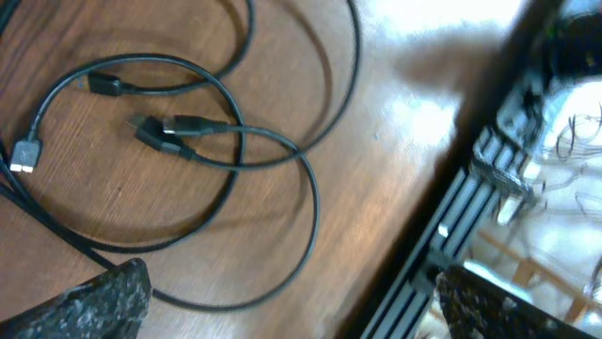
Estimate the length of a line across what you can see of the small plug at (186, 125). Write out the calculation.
Actual span ≈ 4.7 cm
Edge pixels: (163, 125), (228, 125)
Span in pixels = 228 - 163 = 65 px
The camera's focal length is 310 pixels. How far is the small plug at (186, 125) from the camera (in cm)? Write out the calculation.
Depth = focal length * actual span / span in pixels = 310 * 4.7 / 65 = 22.4 cm
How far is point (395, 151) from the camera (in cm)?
29.6
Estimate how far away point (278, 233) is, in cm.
27.9
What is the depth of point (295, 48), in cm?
25.0
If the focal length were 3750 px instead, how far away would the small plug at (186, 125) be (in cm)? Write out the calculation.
Depth = focal length * actual span / span in pixels = 3750 * 4.7 / 65 = 271.2 cm
